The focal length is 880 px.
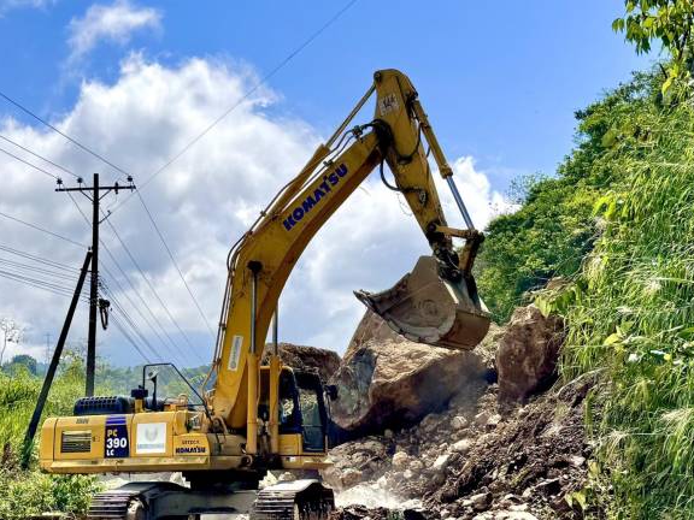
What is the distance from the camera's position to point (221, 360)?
35.9 ft

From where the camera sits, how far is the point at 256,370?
10.6m

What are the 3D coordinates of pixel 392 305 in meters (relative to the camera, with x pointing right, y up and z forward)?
(0.52, -0.51, 9.99)

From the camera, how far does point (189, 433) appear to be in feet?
33.7

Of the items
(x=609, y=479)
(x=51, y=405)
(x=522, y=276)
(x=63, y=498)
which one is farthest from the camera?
(x=522, y=276)

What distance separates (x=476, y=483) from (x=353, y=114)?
5735 mm

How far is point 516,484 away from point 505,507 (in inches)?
34.4

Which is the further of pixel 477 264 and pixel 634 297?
pixel 477 264

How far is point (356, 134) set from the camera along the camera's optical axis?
11.0 m

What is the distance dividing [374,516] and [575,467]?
2.85 meters

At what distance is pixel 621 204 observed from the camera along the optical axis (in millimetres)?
7870

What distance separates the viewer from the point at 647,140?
8.93 meters

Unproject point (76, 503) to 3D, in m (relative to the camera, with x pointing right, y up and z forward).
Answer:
(-3.97, -3.58, 12.93)

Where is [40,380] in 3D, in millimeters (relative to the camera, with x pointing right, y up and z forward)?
(-9096, -3592, 26185)

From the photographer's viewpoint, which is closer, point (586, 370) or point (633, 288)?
point (633, 288)

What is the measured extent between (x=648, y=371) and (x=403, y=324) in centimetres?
334

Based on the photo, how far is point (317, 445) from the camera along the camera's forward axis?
37.0ft

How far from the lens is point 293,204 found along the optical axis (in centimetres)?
1098

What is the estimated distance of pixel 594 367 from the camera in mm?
8524

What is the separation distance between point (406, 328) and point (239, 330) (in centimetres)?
230

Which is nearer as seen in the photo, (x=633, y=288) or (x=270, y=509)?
(x=633, y=288)

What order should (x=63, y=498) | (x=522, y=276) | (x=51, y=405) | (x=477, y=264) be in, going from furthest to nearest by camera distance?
(x=477, y=264) > (x=522, y=276) > (x=51, y=405) > (x=63, y=498)

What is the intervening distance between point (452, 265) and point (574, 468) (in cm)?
297
